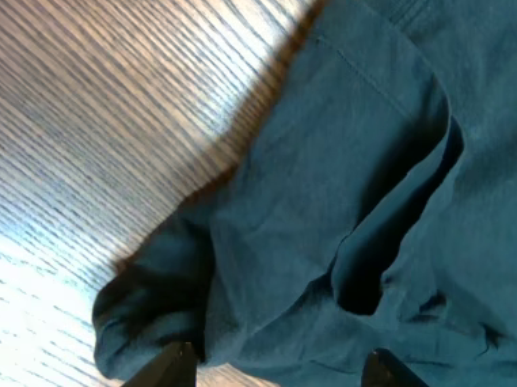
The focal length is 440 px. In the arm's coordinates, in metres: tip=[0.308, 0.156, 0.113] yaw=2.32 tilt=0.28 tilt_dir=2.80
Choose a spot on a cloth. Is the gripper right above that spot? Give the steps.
Cloth: at (457, 220)
Going straight down, the gripper lands at: (219, 205)
Offset right in the image ≈ 0.133 m
Offset up in the image ≈ -0.021 m
Image right, in the arm's axes = (cos(yaw), sin(yaw)) = (cos(2.32), sin(2.32)) = (-0.681, 0.732)
Image up, in the arm's axes = (-sin(yaw), cos(yaw)) = (-0.732, -0.681)
Move = offset right × image right + offset up × image up = 0.133 × (-0.681, 0.732) + (-0.021) × (-0.732, -0.681) = (-0.075, 0.112) m
New position = tip + move = (0.308, 0.156) + (-0.075, 0.112) = (0.233, 0.268) m
Distance to move = √((-0.075)² + 0.112²) = 0.135 m
Lined up (within 0.02 m)? 0.135 ≥ 0.02, so no
